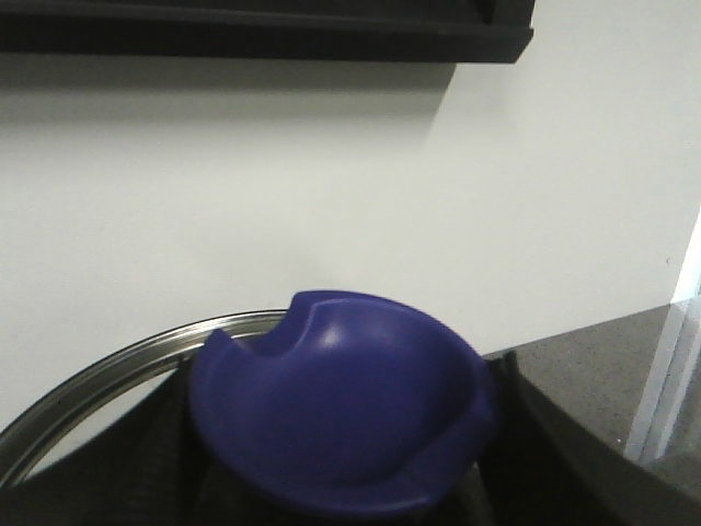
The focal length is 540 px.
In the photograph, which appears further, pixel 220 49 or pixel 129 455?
pixel 220 49

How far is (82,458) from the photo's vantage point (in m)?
0.07

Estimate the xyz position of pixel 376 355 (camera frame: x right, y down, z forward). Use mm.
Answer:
(6, 26, 122)

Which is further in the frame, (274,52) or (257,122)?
(257,122)

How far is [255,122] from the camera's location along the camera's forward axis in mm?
371

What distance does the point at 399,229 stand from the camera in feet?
1.49

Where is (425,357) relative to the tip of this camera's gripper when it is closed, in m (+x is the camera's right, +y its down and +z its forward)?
(0.017, -0.007, 0.004)

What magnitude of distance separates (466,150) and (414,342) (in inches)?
14.04

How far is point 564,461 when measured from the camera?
0.260 ft

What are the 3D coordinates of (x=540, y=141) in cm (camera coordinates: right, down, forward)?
(16.8, -8.8, 48.0)

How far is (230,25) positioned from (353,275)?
0.23m

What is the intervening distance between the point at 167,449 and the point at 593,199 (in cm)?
52.8

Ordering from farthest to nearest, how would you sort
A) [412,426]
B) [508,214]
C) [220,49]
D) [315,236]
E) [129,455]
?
[508,214] → [315,236] → [220,49] → [412,426] → [129,455]

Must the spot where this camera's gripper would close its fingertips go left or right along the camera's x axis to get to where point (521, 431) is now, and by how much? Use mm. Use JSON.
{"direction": "right", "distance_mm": 30}

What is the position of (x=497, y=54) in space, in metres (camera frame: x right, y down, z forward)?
(0.099, -0.126, 0.367)

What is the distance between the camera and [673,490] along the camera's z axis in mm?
78

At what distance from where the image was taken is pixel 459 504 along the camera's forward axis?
119mm

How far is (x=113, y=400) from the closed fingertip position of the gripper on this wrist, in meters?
0.08

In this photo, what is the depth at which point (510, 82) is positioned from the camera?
1.463ft

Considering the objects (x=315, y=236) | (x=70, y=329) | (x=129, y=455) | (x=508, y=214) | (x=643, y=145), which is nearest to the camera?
(x=129, y=455)

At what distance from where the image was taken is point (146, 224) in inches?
14.20

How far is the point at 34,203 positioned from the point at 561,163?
0.42 metres

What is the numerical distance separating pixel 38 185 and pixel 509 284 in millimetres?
407

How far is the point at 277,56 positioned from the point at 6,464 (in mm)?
235

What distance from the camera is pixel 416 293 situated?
0.49m

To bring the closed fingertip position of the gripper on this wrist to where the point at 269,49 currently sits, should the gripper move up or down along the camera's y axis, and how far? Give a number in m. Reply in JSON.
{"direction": "up", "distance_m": 0.138}

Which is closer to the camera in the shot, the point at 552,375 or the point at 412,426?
the point at 412,426
